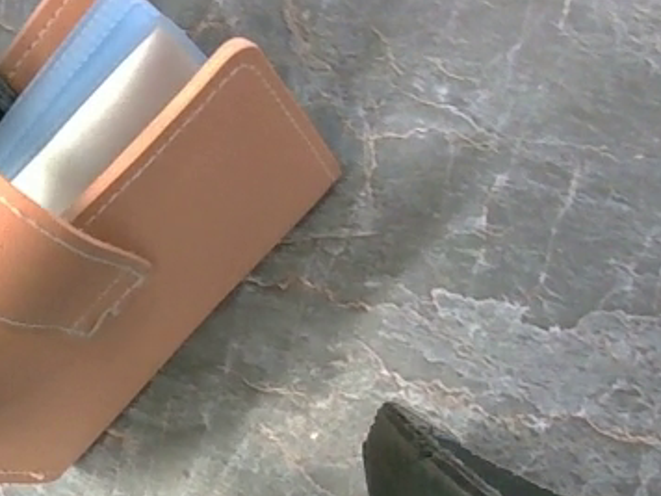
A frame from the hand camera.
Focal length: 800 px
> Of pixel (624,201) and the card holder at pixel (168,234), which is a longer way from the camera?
pixel (624,201)
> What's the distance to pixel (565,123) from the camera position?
~7.6 inches
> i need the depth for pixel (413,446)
~4.9 inches
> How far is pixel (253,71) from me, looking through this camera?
~5.7 inches
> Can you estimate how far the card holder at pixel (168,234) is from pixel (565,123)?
~3.7 inches
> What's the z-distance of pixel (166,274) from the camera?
~6.5 inches
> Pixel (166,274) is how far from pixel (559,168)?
~3.5 inches
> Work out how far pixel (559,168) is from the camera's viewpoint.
~7.5 inches
